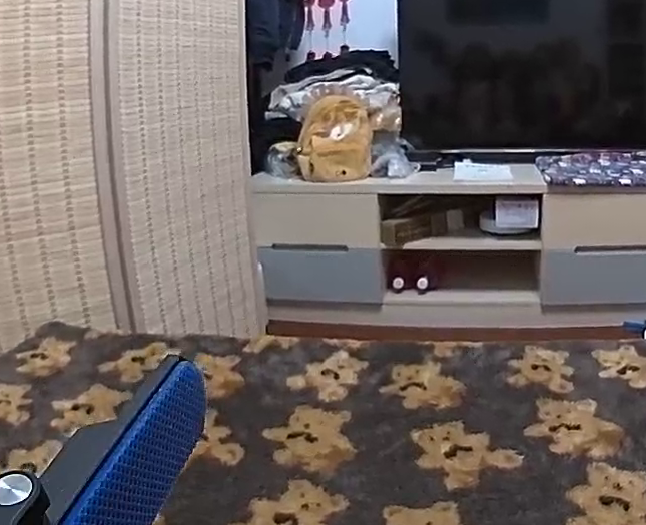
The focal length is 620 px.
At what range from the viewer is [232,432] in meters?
0.72

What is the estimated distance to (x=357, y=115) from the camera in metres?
2.00

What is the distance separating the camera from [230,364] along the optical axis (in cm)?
90.2

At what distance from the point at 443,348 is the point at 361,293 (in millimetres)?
1124

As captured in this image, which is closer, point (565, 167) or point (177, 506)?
point (177, 506)

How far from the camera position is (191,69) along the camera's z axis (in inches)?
50.94

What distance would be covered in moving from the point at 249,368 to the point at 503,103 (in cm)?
156.8

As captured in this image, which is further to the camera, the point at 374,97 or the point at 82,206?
the point at 374,97

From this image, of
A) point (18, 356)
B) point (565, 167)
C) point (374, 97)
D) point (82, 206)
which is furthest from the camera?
point (374, 97)

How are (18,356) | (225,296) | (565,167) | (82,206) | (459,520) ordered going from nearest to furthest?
(459,520) < (18,356) < (82,206) < (225,296) < (565,167)

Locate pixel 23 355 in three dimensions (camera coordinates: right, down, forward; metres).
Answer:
(-0.505, 0.163, 0.939)

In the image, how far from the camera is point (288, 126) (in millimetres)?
2150

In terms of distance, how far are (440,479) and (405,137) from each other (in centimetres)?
171.9

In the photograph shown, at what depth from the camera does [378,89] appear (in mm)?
2116

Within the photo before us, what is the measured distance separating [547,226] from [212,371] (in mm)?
1261

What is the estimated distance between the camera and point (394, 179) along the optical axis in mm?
1960

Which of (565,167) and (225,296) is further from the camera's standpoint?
(565,167)

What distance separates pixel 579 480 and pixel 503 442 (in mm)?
109

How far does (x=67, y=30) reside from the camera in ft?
3.26

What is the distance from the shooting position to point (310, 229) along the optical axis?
200.4 centimetres

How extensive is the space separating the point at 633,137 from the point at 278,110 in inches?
50.78

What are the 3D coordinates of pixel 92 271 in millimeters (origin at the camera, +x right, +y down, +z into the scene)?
(-443, 25, 1126)

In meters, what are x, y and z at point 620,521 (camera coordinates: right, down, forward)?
(0.260, 0.249, 0.488)
